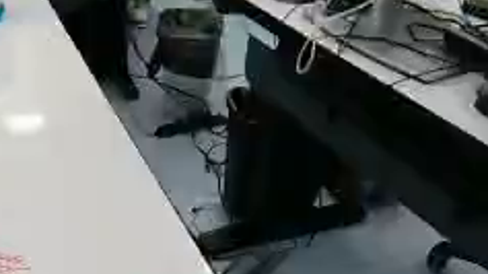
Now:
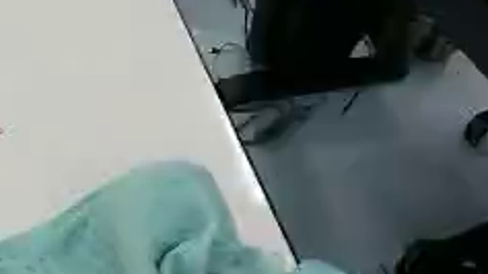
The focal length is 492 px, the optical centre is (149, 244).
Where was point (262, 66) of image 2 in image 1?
[238, 220]
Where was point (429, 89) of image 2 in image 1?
[388, 229]
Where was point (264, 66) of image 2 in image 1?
[240, 220]
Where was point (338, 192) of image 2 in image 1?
out of view
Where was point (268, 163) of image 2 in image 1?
out of view
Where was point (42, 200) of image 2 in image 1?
out of view
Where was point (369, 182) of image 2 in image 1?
out of view
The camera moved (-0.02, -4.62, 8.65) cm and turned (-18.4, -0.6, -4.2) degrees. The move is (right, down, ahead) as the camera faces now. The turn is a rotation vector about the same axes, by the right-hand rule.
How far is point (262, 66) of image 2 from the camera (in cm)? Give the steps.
Match in image 1: (238, 220)
Lens distortion: small
With the camera's turn undone = (238, 220) rotated by (18.4, 0.6, 4.2) degrees = (257, 61)
Parallax in x = 257 - 262 = -5 px, too small to triangulate
Estimated depth ~ 147.3 cm
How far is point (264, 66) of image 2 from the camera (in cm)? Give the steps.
Match in image 1: (240, 220)
Lens distortion: small
With the camera's turn undone = (240, 220) rotated by (18.4, 0.6, 4.2) degrees = (260, 61)
Parallax in y = 61 - 66 = -5 px, too small to triangulate
Estimated depth ~ 145.8 cm
